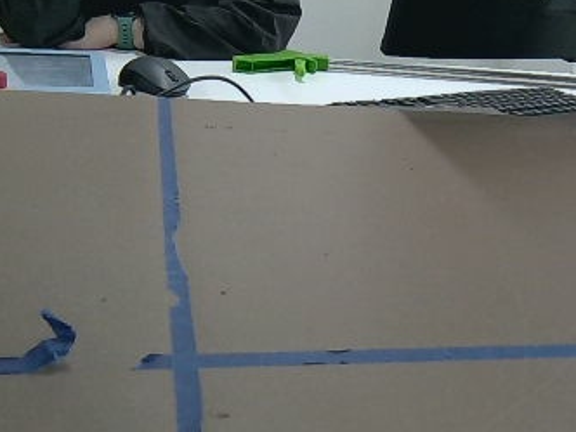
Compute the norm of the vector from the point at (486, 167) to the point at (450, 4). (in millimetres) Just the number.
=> 232
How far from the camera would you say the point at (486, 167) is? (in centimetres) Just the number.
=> 60.1
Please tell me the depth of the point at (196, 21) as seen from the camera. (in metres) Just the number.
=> 1.282
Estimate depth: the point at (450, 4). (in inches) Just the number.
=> 30.1
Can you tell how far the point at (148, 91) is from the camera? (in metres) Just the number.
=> 1.075
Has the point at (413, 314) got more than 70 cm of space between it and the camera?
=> no
